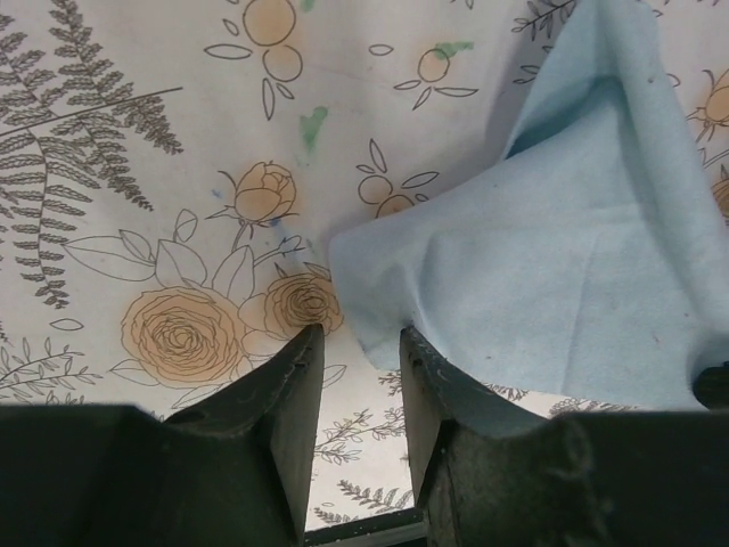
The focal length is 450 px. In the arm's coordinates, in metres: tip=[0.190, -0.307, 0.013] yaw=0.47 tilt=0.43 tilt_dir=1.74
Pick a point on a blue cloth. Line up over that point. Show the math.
Blue cloth: at (547, 263)
Spot straight below the gripper: (359, 331)
Gap right in the picture ≈ 0.058 m
Gap up in the picture ≈ 0.026 m
Picture right, in the arm's axes = (cos(yaw), sin(yaw)) = (cos(0.47), sin(0.47)) = (0.892, 0.453)
Picture up, in the arm's axes = (-sin(yaw), cos(yaw)) = (-0.453, 0.892)
Move = gap right × picture right + gap up × picture up = 0.058 × (0.892, 0.453) + 0.026 × (-0.453, 0.892) = (0.040, 0.049) m
New position = tip + move = (0.190, -0.307) + (0.040, 0.049) = (0.230, -0.258) m
Length of the move = √(0.040² + 0.049²) = 0.063 m
Lined up before moving (within 0.02 m)? 0.063 ≥ 0.02, so no
